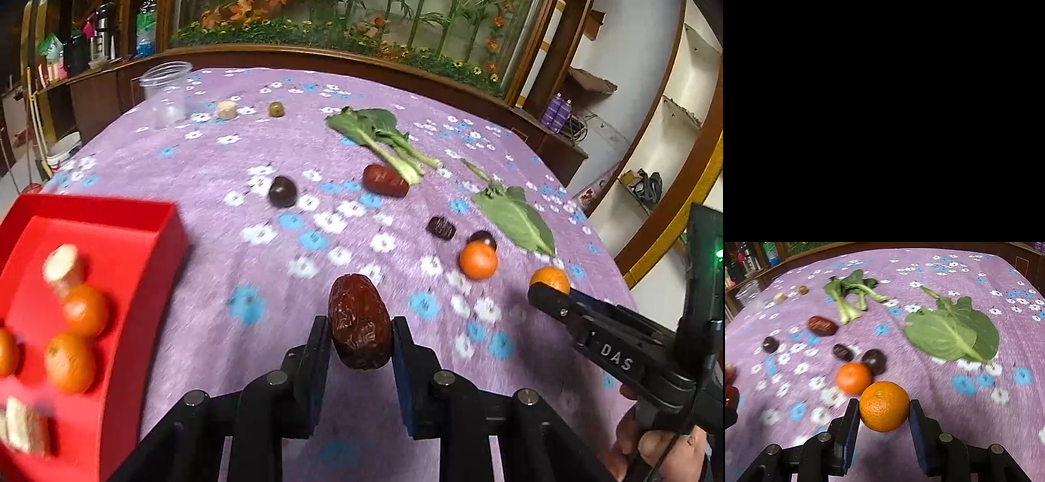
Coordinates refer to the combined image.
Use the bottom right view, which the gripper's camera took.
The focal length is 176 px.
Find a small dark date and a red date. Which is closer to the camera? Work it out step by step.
Small dark date: at (842, 352), depth ≈ 20.1 cm
Red date: at (822, 326), depth ≈ 24.0 cm
Compare the depths: 20.1 < 24.0
Closer to the camera: small dark date
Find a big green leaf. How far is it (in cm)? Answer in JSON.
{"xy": [954, 332], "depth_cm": 19.5}
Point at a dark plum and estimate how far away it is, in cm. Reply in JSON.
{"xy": [874, 361], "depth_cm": 17.9}
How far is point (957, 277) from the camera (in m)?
0.331
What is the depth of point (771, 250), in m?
1.065
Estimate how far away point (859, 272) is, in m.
0.339
